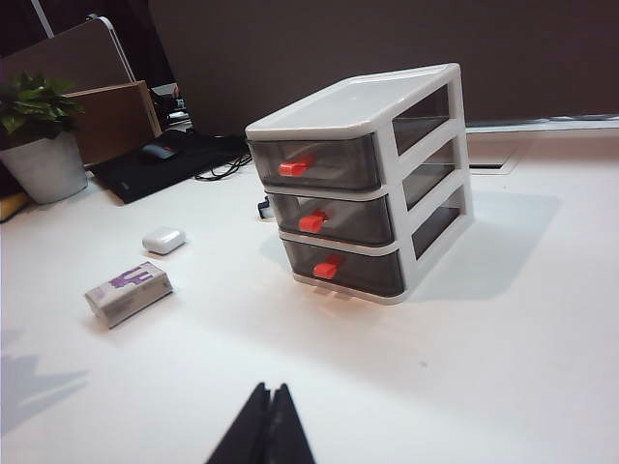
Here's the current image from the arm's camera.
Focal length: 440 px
For alignment with the drawer @ (370, 275), is a left correction of the hand required? Write 1 for yes and 0 for no. Answer: 0
From this vantage point, how far off is the drawer @ (370, 275)? Use cm. Tell me briefly. Answer: Around 37.5 cm.
